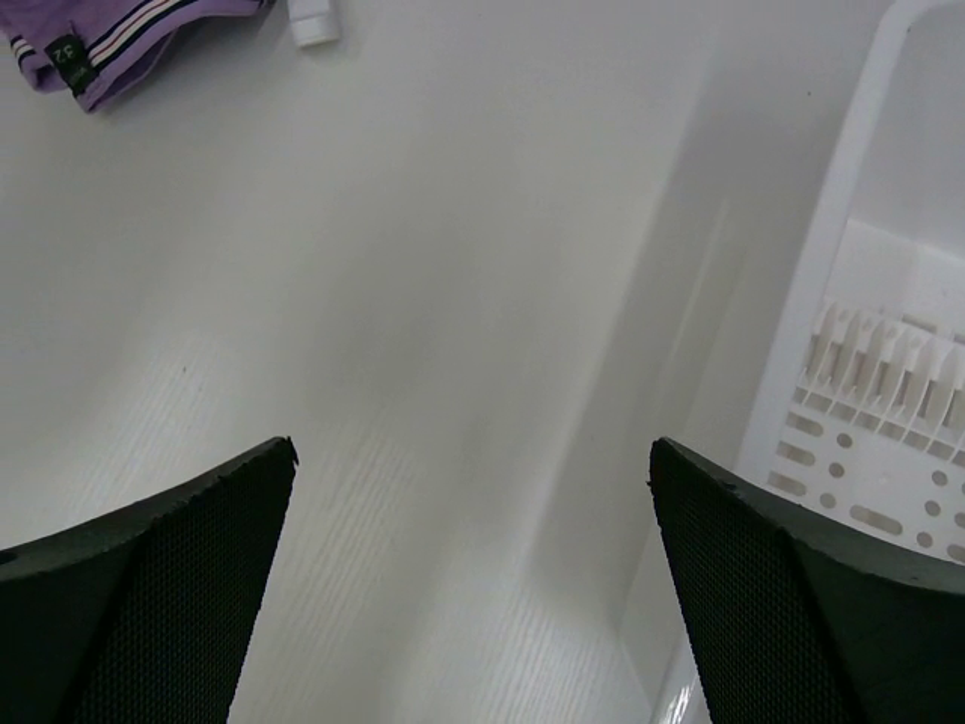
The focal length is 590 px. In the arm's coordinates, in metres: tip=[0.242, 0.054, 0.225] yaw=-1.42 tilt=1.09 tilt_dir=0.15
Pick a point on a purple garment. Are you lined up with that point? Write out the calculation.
Purple garment: pixel (122, 33)
Going straight down, the gripper lands at: (469, 478)
Error right in the image ≈ -0.218 m
Error up in the image ≈ 0.268 m
Image right, in the arm's axes = (cos(yaw), sin(yaw)) = (cos(-1.42), sin(-1.42)) = (0.150, -0.989)
Image up, in the arm's axes = (-sin(yaw), cos(yaw)) = (0.989, 0.150)
Move = error right × image right + error up × image up = -0.218 × (0.150, -0.989) + 0.268 × (0.989, 0.150) = (0.232, 0.256) m
New position = tip + move = (0.242, 0.054) + (0.232, 0.256) = (0.474, 0.310) m
Distance to move = √(0.232² + 0.256²) = 0.345 m
Lined up (within 0.02 m)? 0.345 ≥ 0.02, so no
